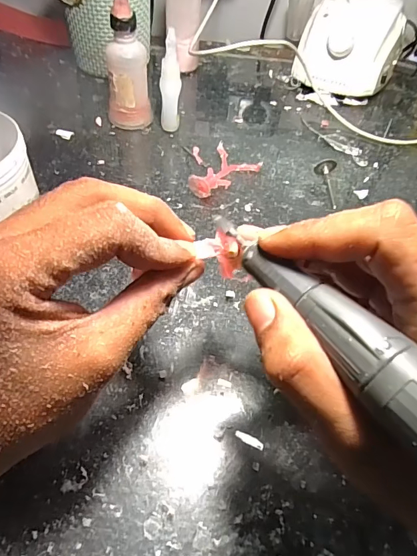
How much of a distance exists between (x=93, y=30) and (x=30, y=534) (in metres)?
0.438

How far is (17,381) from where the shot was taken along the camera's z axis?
144 mm

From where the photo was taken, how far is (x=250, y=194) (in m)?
0.367

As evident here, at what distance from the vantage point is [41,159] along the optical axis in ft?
1.209

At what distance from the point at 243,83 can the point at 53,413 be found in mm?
444

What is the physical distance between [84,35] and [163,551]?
46.1 centimetres

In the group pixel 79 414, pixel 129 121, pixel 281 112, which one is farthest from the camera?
pixel 281 112

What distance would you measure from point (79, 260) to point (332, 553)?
0.620ft

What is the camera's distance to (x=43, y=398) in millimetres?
151

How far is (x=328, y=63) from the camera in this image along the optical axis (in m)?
0.453

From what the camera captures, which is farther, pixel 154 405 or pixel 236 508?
pixel 154 405

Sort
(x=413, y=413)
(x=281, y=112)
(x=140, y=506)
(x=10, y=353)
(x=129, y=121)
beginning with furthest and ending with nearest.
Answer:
(x=281, y=112) → (x=129, y=121) → (x=140, y=506) → (x=10, y=353) → (x=413, y=413)

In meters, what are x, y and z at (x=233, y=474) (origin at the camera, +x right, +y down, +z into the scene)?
(0.014, 0.108, 0.225)

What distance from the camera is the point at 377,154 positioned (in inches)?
16.35

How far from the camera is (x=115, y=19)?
1.126 ft

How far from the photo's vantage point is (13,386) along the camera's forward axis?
5.70 inches

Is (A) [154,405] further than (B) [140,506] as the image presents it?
Yes

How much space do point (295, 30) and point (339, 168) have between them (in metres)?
0.230

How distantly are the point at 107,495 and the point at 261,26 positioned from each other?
56.1 centimetres

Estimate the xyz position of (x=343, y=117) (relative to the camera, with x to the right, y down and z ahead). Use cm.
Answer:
(14.7, -17.5, 45.0)

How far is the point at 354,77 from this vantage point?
1.489 feet

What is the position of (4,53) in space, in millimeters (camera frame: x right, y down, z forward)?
(-242, -266, 489)

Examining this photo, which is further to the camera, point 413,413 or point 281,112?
point 281,112
